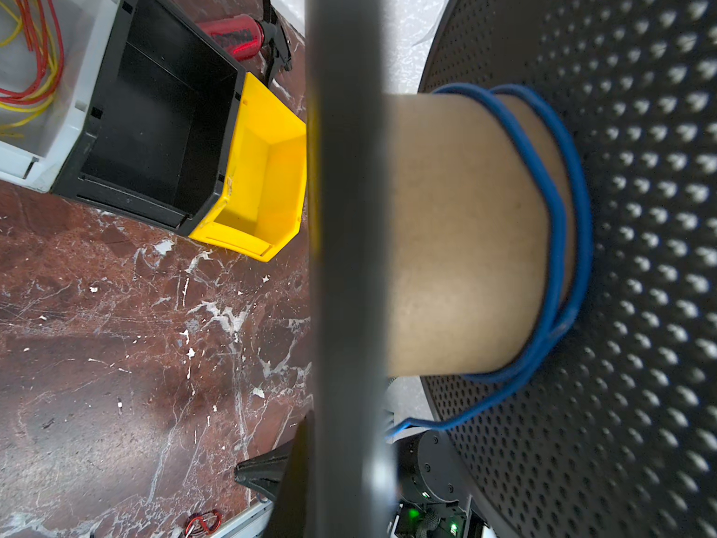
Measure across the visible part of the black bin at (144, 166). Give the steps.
Real size ≈ 18.2 cm
Edges: (127, 215), (195, 25)
Size in the image = √((195 - 127)² + (215 - 25)²) = 202 px
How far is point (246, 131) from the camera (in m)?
0.440
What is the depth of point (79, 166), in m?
0.246
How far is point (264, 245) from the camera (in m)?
0.420
